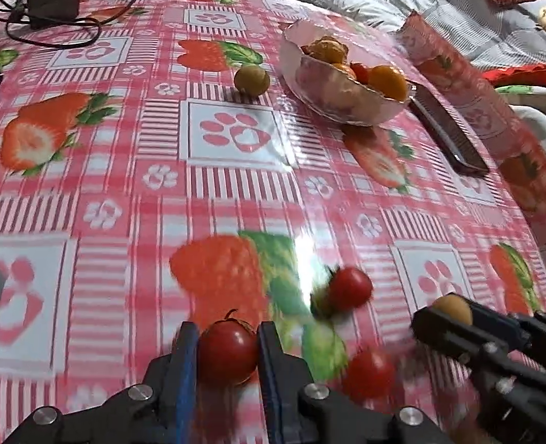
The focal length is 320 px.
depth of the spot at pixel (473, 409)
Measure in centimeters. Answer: 14.1
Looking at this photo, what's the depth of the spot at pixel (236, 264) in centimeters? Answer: 15.0
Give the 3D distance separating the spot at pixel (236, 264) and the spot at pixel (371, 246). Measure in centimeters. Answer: 8.5
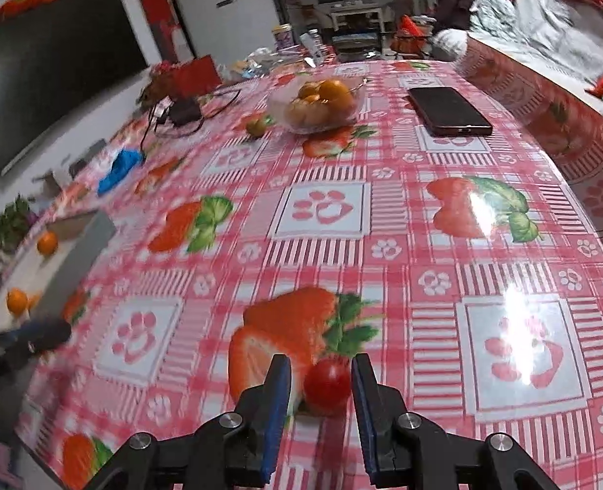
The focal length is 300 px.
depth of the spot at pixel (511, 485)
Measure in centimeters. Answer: 3.8
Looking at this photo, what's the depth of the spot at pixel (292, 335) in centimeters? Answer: 16.1
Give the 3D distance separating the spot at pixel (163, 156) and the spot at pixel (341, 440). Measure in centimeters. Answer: 47.4
